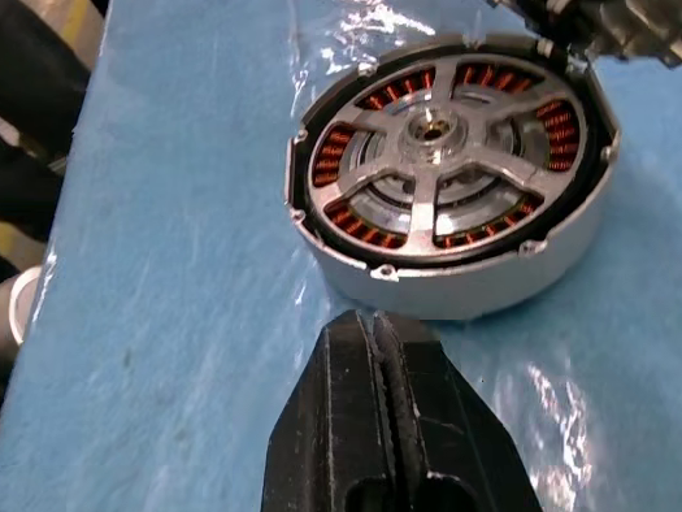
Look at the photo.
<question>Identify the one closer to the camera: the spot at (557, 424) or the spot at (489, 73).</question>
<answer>spot at (557, 424)</answer>
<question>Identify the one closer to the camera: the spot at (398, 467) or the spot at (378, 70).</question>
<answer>spot at (398, 467)</answer>
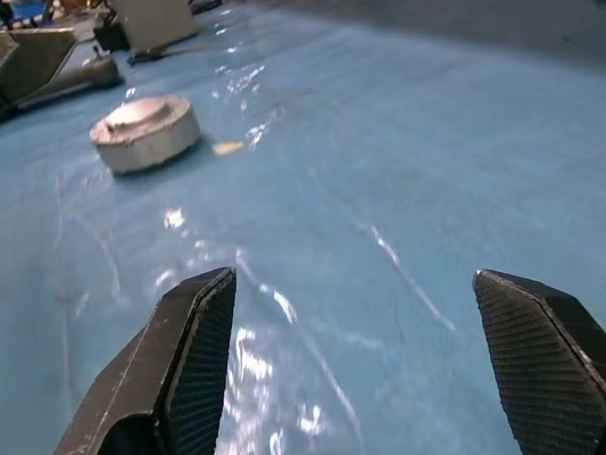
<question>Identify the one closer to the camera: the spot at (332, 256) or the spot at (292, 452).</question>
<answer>spot at (292, 452)</answer>
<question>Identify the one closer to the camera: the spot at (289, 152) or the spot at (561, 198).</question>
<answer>spot at (561, 198)</answer>
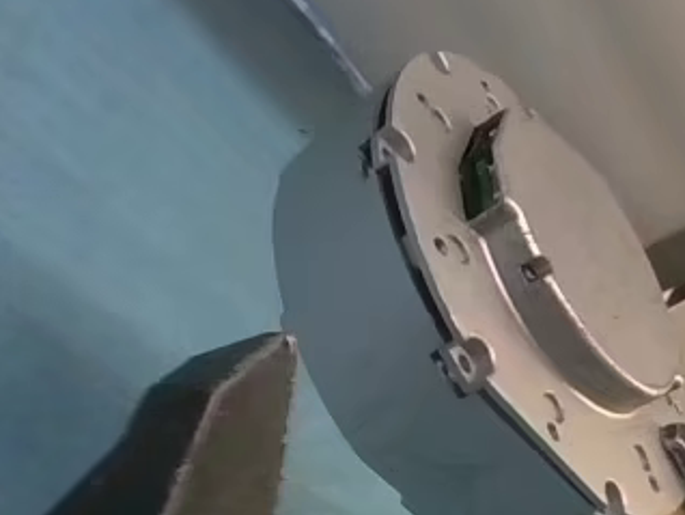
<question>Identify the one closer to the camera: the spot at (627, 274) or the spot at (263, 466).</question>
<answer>spot at (263, 466)</answer>
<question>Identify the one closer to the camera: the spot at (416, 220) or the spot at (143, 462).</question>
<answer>spot at (143, 462)</answer>
